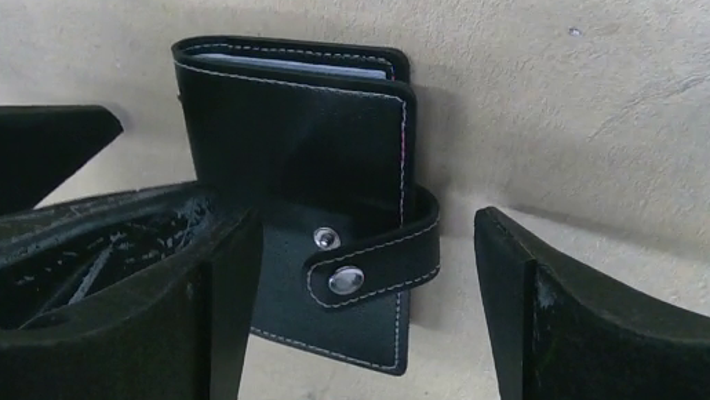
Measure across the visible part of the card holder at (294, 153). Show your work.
Physical size ~ 10.9 cm
Edges: (286, 40), (351, 363)
Size in pixels = sqrt((351 - 286)**2 + (363 - 40)**2) = 329 px
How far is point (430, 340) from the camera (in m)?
0.19
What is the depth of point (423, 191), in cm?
16.3
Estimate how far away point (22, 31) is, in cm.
20.3
